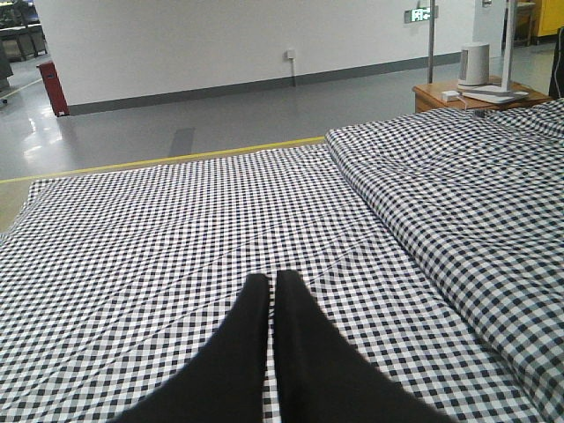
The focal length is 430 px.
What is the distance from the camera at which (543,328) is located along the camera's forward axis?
22.85 inches

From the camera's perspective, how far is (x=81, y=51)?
14.480 ft

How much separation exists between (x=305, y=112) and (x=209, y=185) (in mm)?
2569

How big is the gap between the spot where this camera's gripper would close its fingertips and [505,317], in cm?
61.8

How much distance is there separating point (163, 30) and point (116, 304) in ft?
13.229

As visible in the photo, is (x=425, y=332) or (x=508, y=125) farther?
(x=508, y=125)

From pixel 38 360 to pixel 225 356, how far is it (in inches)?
32.43

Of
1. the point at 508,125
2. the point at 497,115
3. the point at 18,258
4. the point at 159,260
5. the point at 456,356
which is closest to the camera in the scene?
the point at 456,356

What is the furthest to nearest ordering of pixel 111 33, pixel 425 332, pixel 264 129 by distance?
pixel 111 33
pixel 264 129
pixel 425 332

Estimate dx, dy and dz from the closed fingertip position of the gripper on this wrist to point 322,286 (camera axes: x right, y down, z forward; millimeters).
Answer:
(94, 148, 717)

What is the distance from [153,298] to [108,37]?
416.3 centimetres

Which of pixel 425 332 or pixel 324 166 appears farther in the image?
pixel 324 166

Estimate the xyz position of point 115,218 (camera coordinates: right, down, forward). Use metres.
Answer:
(-0.445, 0.067, 1.225)

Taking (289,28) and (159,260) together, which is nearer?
(159,260)

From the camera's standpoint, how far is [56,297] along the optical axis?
0.918 m

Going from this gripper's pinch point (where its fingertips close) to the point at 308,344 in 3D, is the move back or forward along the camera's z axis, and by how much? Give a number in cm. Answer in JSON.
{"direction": "back", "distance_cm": 4.0}

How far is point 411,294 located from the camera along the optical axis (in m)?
0.785

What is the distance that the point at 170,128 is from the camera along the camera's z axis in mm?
3811

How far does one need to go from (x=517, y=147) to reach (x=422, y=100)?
995mm

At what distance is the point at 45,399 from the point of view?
67.6 centimetres

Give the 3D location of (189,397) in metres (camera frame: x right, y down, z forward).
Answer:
(-0.012, 0.029, 0.064)

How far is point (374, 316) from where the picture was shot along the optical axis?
0.752 metres

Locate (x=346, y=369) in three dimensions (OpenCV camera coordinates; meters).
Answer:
(0.012, 0.029, 0.073)

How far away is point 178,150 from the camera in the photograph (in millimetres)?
3264

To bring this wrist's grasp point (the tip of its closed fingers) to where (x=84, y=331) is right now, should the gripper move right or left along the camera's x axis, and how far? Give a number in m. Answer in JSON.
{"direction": "left", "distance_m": 0.349}

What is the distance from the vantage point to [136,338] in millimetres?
774

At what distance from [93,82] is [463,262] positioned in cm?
458.5
